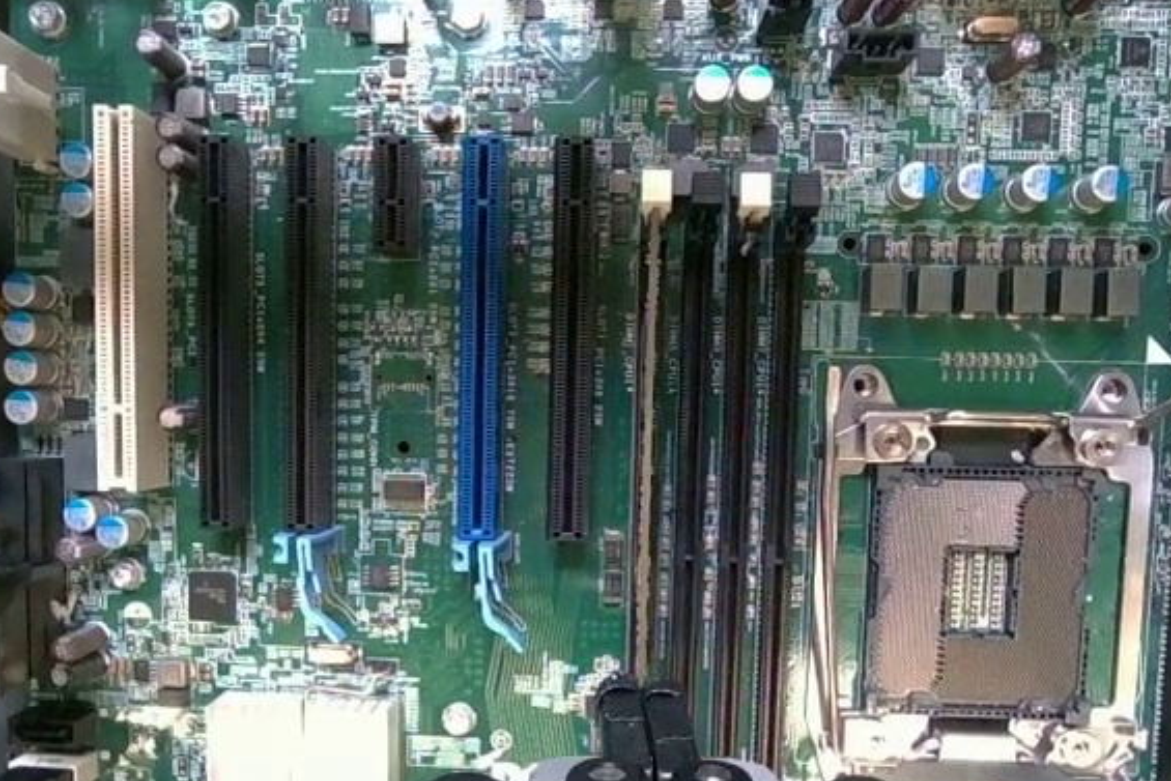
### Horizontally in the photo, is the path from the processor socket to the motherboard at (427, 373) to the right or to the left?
left

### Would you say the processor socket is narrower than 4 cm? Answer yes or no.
no

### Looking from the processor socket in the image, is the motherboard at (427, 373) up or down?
up

